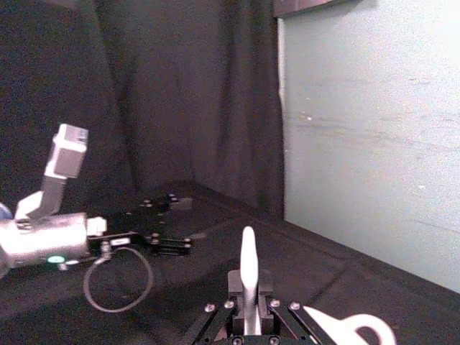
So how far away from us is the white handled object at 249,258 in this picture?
About 0.133 metres from the camera.
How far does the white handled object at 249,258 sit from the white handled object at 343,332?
~0.212 metres
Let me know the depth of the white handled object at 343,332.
0.277 metres, roughly.
